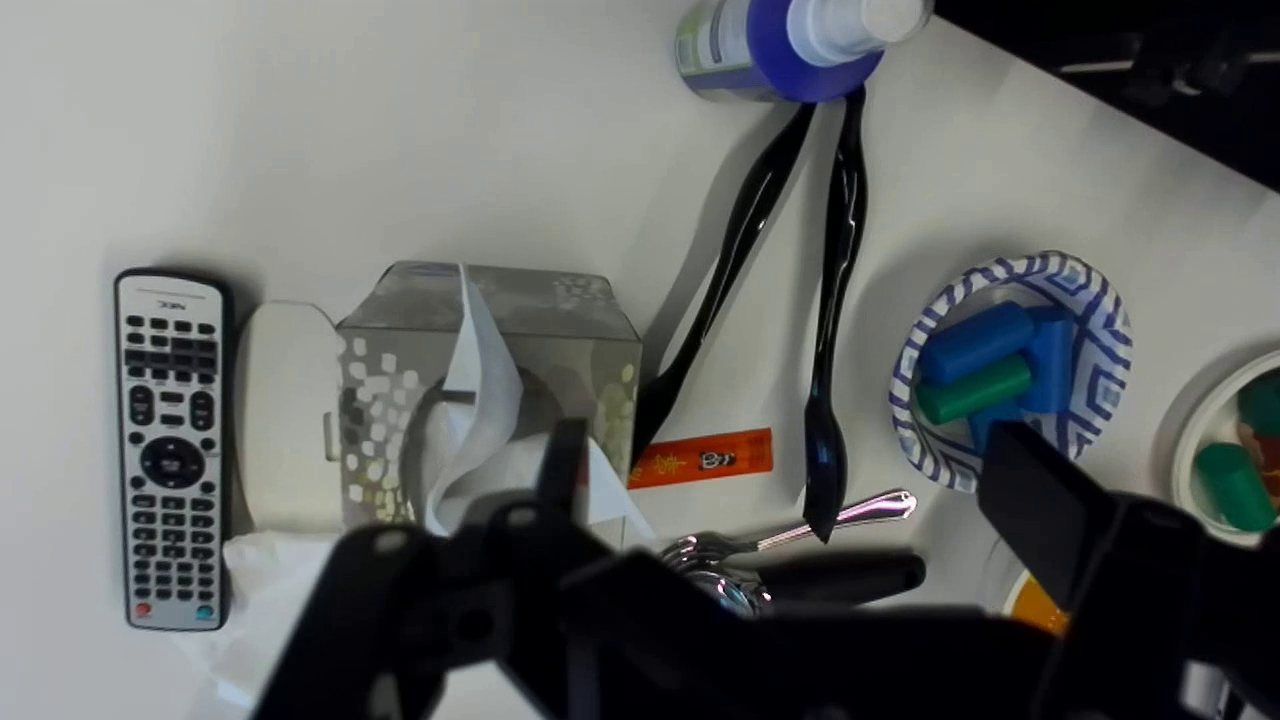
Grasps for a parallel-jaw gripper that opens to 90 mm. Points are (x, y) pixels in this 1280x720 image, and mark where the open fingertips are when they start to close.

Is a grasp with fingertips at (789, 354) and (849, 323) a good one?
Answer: Yes

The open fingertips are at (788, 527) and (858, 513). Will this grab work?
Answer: No

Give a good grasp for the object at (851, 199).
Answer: [[796, 320], [844, 319]]

